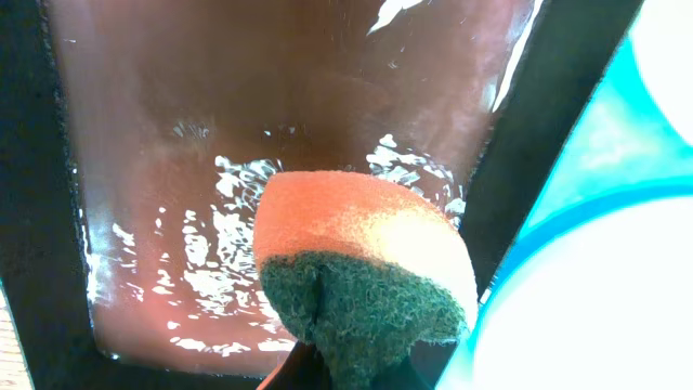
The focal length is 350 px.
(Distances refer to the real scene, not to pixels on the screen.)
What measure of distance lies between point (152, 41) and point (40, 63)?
41 millimetres

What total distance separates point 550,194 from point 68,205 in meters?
0.220

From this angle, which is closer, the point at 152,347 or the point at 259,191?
the point at 259,191

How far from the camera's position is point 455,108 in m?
0.144

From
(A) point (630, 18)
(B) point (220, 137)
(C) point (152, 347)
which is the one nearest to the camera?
(A) point (630, 18)

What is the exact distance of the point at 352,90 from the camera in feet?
0.457

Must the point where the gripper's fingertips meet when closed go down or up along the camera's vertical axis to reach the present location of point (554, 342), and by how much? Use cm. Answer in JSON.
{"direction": "down", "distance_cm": 5.5}

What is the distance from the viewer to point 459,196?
0.534 ft

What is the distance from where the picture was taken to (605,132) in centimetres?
15.0

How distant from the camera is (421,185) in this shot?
15.9cm

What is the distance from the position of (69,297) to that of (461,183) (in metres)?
0.196

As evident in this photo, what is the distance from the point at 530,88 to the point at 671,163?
8.5 cm

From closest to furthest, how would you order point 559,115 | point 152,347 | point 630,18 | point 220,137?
point 630,18 → point 559,115 → point 220,137 → point 152,347

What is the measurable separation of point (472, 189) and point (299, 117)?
8.3 cm

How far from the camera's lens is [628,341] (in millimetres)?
211

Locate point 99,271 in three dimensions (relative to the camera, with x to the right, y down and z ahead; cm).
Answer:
(-12.9, 3.9, 17.9)

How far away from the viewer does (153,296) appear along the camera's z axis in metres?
0.190

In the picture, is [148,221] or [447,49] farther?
[148,221]

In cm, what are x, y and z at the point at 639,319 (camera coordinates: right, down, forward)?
(16.9, 7.2, 20.2)

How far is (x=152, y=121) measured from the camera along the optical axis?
144mm

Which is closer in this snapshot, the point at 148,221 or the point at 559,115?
the point at 559,115

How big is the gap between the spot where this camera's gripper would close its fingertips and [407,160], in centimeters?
8.1

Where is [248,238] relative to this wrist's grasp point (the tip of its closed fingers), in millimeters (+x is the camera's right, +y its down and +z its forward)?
(-48, -13, 76)

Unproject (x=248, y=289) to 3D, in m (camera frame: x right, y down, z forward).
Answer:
(-0.054, 0.050, 0.187)

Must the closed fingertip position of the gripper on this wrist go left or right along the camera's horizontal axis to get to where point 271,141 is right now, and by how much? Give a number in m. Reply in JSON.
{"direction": "left", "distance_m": 0.032}

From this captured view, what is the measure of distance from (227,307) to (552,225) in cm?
17.4

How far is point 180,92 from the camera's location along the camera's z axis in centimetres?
13.9
